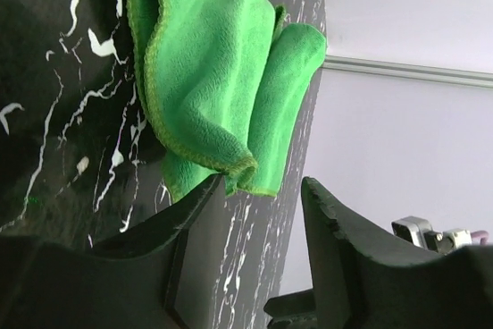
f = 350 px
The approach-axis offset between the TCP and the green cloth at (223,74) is 7 cm.
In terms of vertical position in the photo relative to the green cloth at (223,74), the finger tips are further down.
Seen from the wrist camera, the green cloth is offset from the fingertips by 2 cm left.
